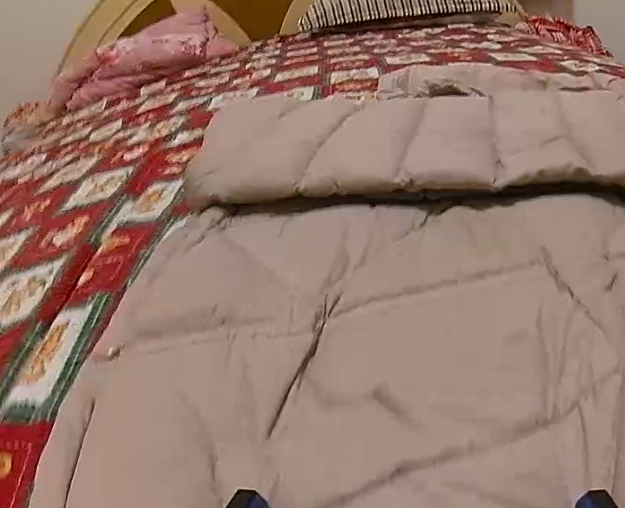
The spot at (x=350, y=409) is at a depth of 4.7 in.
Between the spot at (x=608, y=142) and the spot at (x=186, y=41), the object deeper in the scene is the spot at (x=186, y=41).
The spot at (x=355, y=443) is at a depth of 4.3 in.
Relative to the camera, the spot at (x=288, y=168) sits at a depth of 9.0 in.
